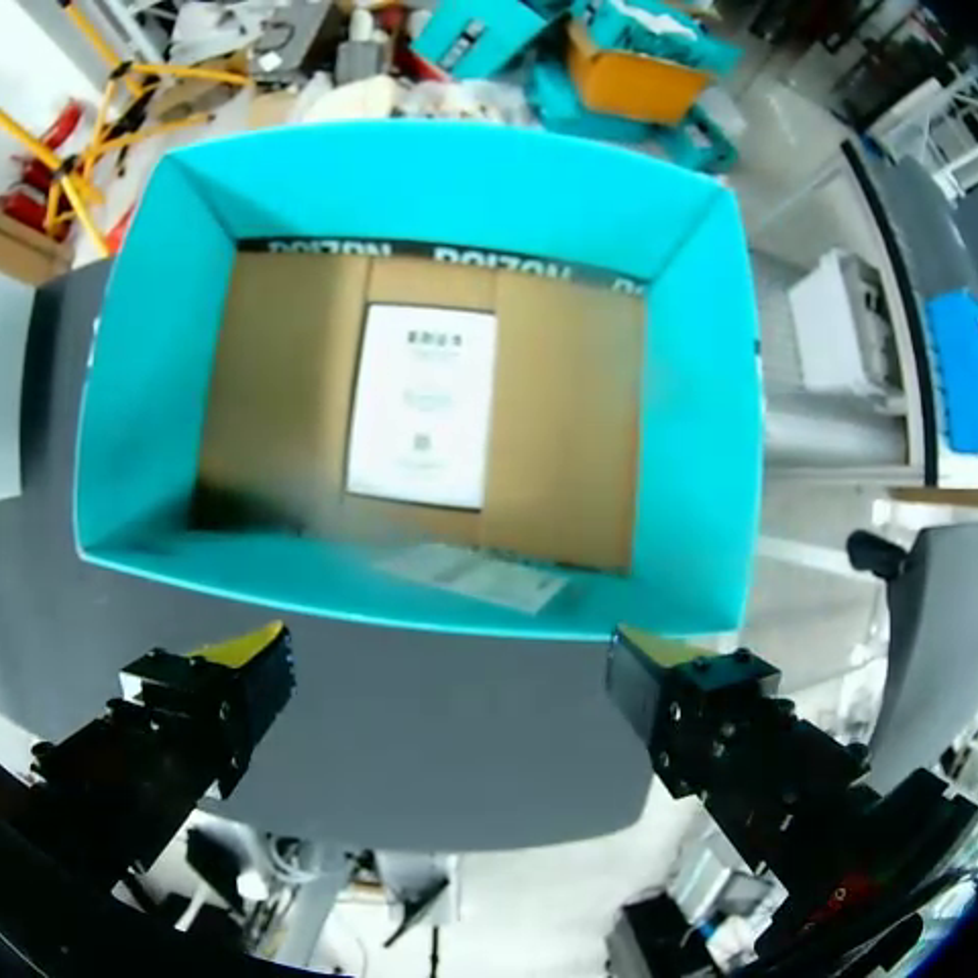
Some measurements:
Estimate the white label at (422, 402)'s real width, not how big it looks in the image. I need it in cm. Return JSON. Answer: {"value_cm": 10.9}
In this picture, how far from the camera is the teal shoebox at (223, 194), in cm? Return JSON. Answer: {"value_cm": 24.9}
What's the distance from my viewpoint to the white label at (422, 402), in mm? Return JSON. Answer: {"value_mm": 343}
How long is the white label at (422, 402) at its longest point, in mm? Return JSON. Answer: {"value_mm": 161}
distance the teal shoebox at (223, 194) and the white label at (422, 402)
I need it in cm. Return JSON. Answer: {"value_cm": 24.6}
